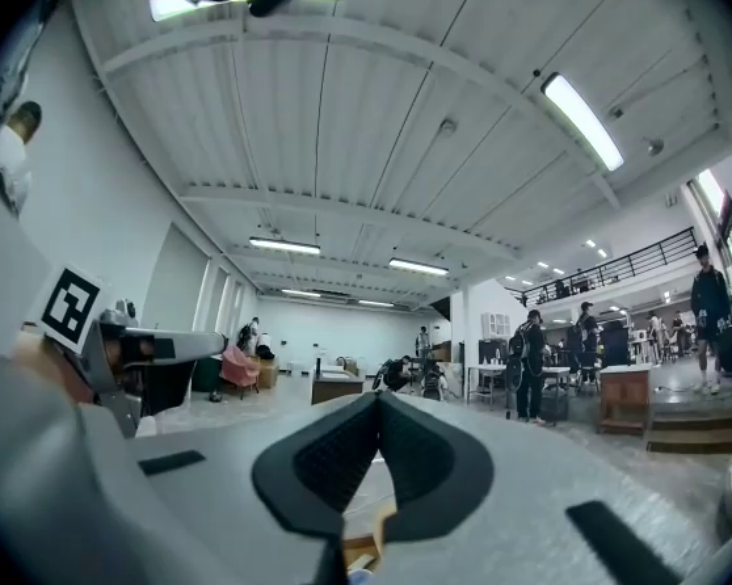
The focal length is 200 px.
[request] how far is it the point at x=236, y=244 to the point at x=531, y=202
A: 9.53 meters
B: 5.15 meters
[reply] B
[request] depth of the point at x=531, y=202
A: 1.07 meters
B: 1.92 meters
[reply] B
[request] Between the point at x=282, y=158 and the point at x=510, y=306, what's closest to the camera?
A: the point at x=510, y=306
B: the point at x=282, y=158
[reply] B
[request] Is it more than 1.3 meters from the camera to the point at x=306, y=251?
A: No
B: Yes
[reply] B
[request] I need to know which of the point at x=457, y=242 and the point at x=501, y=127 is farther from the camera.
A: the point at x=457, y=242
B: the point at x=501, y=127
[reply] A
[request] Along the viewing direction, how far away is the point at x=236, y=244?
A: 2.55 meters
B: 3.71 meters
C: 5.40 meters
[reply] B
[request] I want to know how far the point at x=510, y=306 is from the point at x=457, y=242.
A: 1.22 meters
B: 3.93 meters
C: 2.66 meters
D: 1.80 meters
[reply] B
